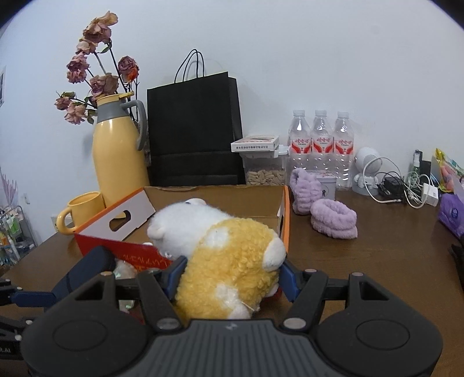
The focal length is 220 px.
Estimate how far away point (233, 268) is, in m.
0.11
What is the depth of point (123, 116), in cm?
44.7
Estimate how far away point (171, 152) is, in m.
0.57
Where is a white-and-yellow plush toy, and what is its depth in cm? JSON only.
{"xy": [235, 257], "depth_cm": 11.7}
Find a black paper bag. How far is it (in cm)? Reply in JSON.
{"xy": [194, 117], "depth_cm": 51.5}
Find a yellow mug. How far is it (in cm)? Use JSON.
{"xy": [84, 206], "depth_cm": 41.7}
